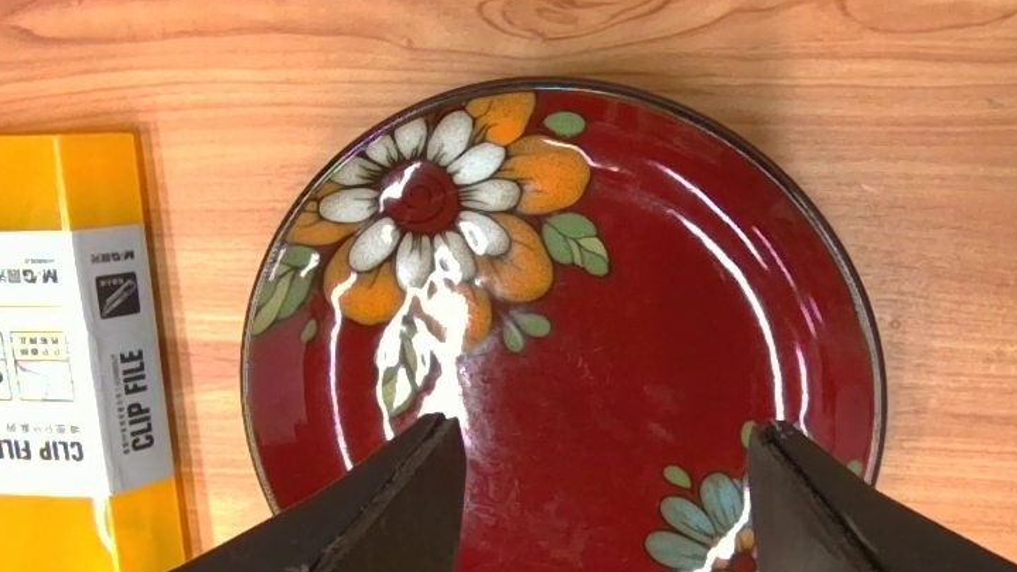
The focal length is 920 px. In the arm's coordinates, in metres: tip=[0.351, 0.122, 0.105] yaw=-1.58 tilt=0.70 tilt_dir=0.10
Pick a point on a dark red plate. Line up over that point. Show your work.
Dark red plate: pixel (627, 290)
Spot straight below the gripper: (634, 338)
Error right in the image: about -0.002 m
Error up in the image: about 0.012 m
Image right, in the arm's axes = (cos(yaw), sin(yaw)) = (cos(-1.58), sin(-1.58)) = (-0.009, -1.000)
Image up, in the arm's axes = (-sin(yaw), cos(yaw)) = (1.000, -0.009)
Move = error right * image right + error up * image up = -0.002 * (-0.009, -1.000) + 0.012 * (1.000, -0.009) = (0.012, 0.002) m
Goal = tip + move = (0.351, 0.122) + (0.012, 0.002) = (0.363, 0.124) m
Length of the move = sqrt(0.012^2 + 0.002^2) = 0.012 m
Lined up before moving (within 0.02 m)? 0.012 < 0.02, so yes
